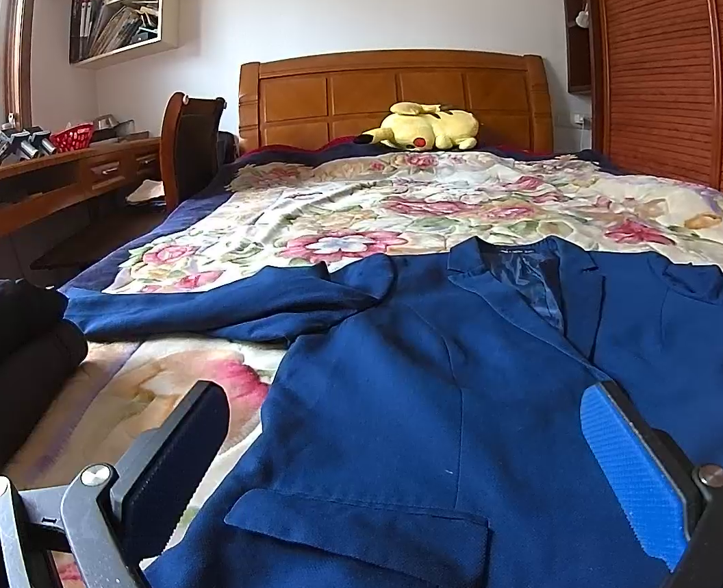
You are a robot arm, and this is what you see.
distance from the surface at 545,38 to the yellow plush toy seen at 428,127? Reply in plain English.
Answer: I get 0.87 m.
From this vantage point, how far off is the surface at 270,74? Reply in plain English.
Answer: The camera is 1.66 m from the surface at 270,74.
Where in the image can you see the wooden headboard?
Answer: 394,90
